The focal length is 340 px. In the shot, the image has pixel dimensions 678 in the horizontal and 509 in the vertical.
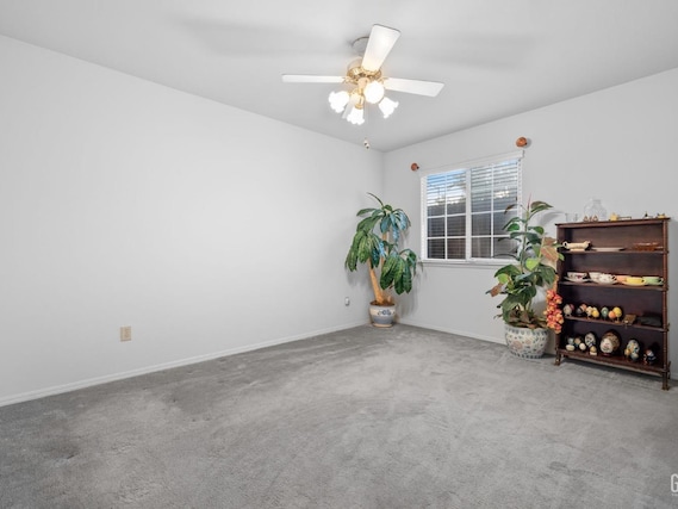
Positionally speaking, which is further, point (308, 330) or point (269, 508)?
point (308, 330)

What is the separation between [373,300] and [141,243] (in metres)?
3.17

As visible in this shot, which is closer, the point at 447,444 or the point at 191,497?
the point at 191,497

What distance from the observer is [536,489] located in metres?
1.58

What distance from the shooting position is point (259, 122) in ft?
12.6

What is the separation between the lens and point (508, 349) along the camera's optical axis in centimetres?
375

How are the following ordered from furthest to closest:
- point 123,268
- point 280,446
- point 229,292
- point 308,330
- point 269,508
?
point 308,330 > point 229,292 > point 123,268 > point 280,446 > point 269,508

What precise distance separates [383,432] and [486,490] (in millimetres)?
645

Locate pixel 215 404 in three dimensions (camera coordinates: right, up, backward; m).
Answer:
(-0.89, -1.07, -2.43)

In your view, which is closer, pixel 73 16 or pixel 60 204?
pixel 73 16

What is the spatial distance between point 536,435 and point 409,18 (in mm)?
2706

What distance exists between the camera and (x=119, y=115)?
291 cm

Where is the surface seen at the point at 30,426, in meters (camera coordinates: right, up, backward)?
(-1.94, -1.08, -2.13)

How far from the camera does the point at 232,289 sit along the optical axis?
144 inches

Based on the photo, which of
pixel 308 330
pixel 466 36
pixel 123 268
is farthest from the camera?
pixel 308 330

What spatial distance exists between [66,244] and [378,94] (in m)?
2.63

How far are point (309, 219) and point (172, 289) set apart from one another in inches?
72.1

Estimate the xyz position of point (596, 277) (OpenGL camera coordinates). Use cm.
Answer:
(237, -21, -317)

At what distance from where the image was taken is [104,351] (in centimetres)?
284

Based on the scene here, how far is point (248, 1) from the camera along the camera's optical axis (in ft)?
6.88

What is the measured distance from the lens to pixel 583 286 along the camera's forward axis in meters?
3.44

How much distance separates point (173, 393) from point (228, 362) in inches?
29.4

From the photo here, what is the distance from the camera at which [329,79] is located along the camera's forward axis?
7.67 ft
